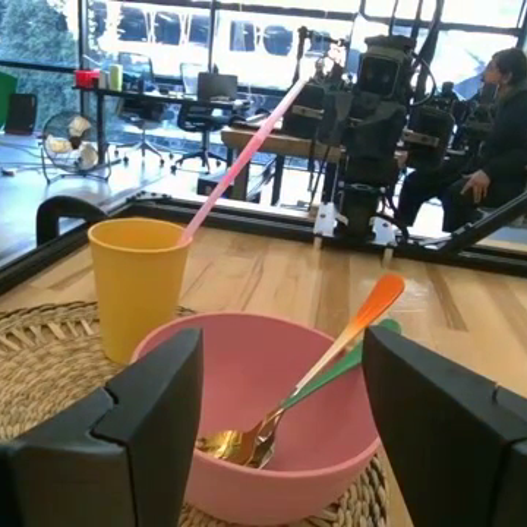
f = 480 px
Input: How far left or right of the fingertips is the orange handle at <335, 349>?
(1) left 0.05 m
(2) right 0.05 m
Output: (2)
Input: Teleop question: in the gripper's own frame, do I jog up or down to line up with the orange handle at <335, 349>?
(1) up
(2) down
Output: (2)
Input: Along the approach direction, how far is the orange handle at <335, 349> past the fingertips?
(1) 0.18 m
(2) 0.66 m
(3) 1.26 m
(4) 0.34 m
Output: (1)
